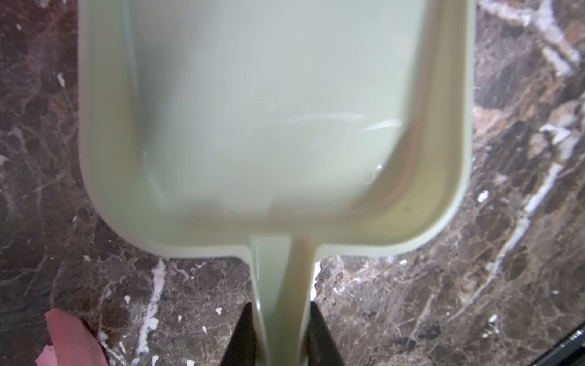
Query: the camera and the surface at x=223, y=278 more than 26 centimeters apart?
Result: Nope
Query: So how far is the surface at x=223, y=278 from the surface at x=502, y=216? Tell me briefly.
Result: It's about 14.8 centimeters.
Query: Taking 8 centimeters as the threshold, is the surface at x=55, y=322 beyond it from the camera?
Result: Yep
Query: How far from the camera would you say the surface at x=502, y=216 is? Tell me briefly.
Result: Estimated at 12.9 centimeters.
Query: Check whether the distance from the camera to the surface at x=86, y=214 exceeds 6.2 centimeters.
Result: Yep
